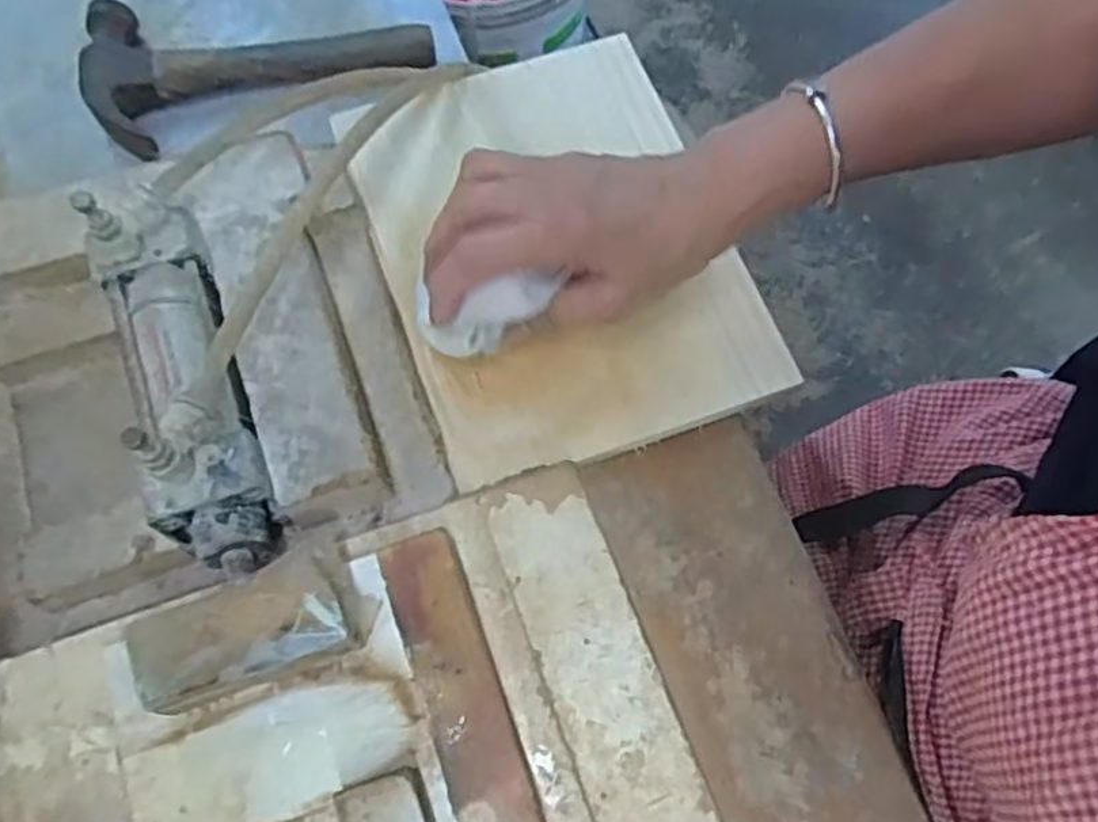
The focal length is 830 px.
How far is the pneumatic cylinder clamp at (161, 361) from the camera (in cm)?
35.1
